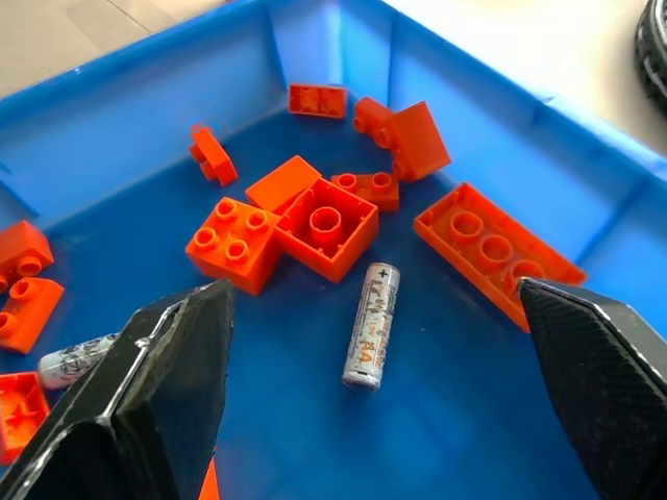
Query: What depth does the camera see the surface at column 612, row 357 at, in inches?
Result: 2.5
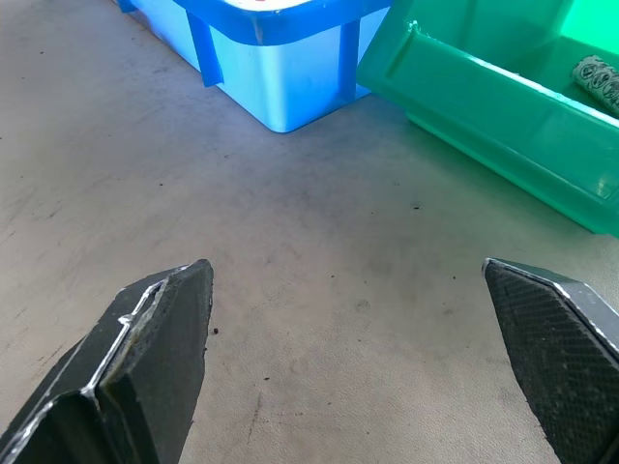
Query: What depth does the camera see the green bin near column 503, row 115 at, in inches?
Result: 6.0
